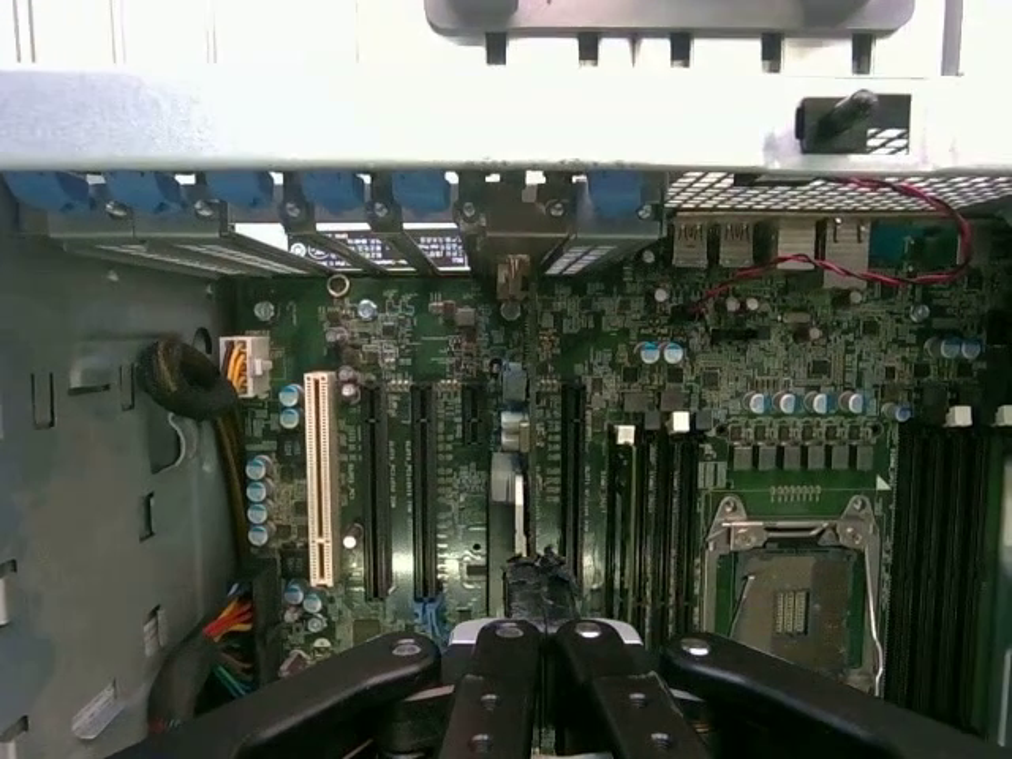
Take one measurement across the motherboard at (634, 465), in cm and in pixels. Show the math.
Actual size ~ 27.3 cm
Opposite edges: (248, 461), (901, 468)
Apparent size = sqrt((901 - 248)**2 + (468 - 461)**2) = 653 px
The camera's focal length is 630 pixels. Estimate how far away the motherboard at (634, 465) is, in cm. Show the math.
Distance from the camera = focal length * actual size / apparent size = 630 * 27.3 / 653 = 26.3 cm
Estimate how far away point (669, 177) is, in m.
0.159
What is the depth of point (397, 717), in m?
0.092
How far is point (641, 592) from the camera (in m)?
0.263
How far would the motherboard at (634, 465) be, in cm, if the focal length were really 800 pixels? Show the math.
Distance from the camera = focal length * actual size / apparent size = 800 * 27.3 / 653 = 33.4 cm
